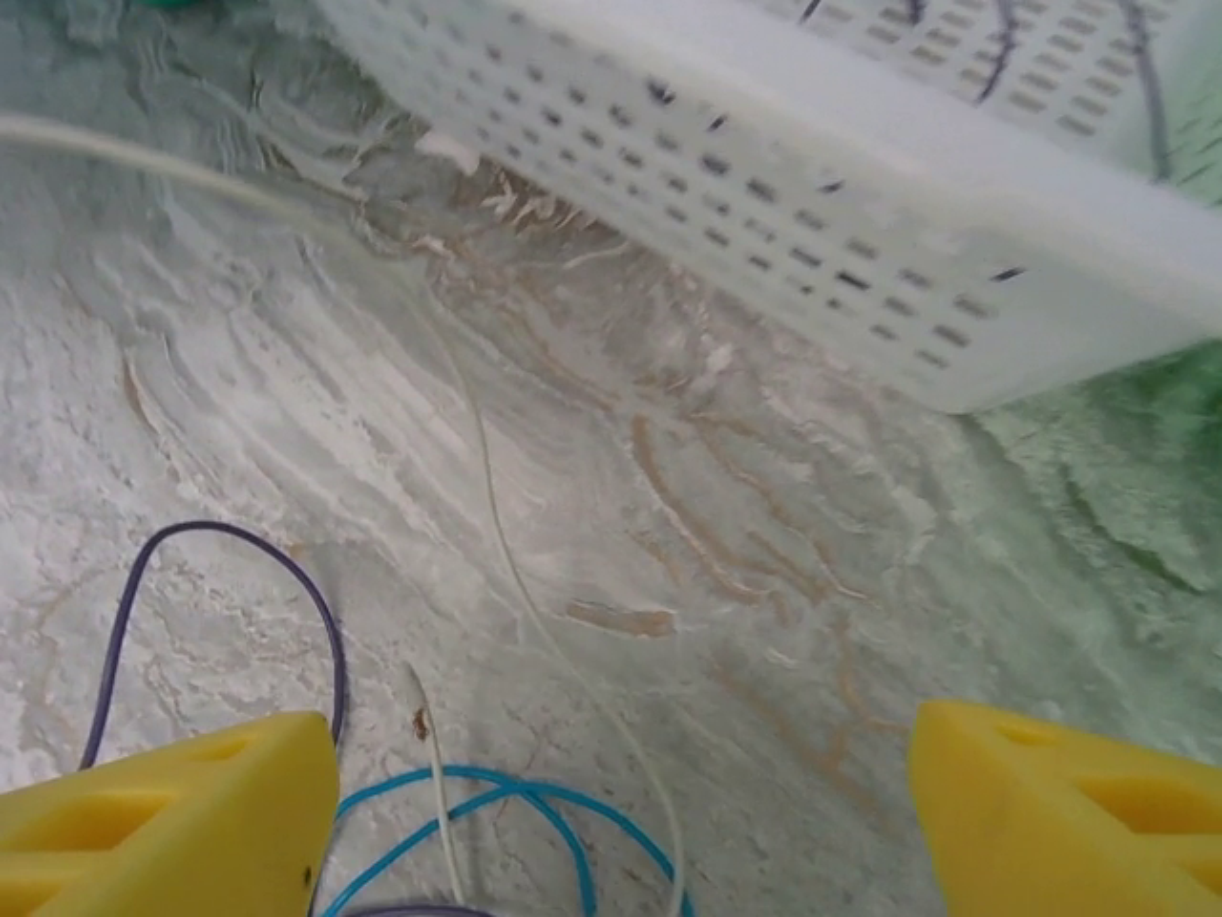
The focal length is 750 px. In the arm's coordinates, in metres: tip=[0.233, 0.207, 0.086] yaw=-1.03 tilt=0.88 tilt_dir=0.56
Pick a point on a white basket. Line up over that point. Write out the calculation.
White basket: at (990, 253)
Where the gripper would land: (627, 769)
Offset right in the image ≈ 0.055 m
Offset up in the image ≈ 0.065 m
Image right, in the arm's axes = (cos(yaw), sin(yaw)) = (cos(-1.03), sin(-1.03)) = (0.515, -0.857)
Image up, in the arm's axes = (-sin(yaw), cos(yaw)) = (0.857, 0.515)
Move = offset right · image right + offset up · image up = 0.055 · (0.515, -0.857) + 0.065 · (0.857, 0.515) = (0.084, -0.014) m
Target = tip + move = (0.233, 0.207) + (0.084, -0.014) = (0.317, 0.193) m
Length of the move = √(0.084² + (-0.014)²) = 0.085 m
Already lined up (within 0.02 m)? 0.085 ≥ 0.02, so no
